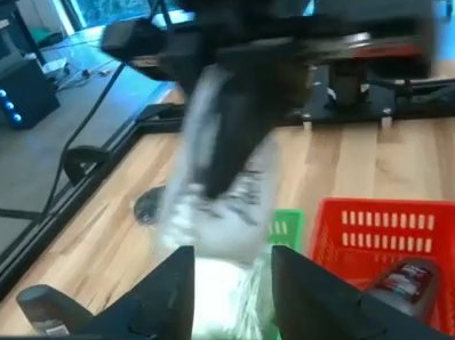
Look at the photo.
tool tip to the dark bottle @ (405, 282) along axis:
148 mm.
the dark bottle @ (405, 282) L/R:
Right.
